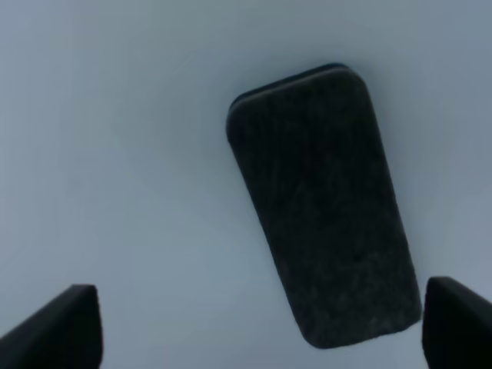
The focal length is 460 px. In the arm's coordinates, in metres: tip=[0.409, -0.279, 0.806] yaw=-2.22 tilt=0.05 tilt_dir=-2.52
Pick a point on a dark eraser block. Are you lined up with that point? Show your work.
Dark eraser block: at (303, 132)
Going straight down, the gripper lands at: (247, 198)
Error right in the image: about 0.020 m
Error up in the image: about 0.027 m
Image right, in the arm's axes = (cos(yaw), sin(yaw)) = (cos(-2.22), sin(-2.22)) = (-0.605, -0.797)
Image up, in the arm's axes = (-sin(yaw), cos(yaw)) = (0.797, -0.605)
Move = error right * image right + error up * image up = 0.020 * (-0.605, -0.797) + 0.027 * (0.797, -0.605) = (0.009, -0.032) m
Target = tip + move = (0.409, -0.279) + (0.009, -0.032) = (0.418, -0.311) m
Length of the move = sqrt(0.009^2 + (-0.032)^2) = 0.033 m
Lined up (within 0.02 m)? 0.033 >= 0.02, so no
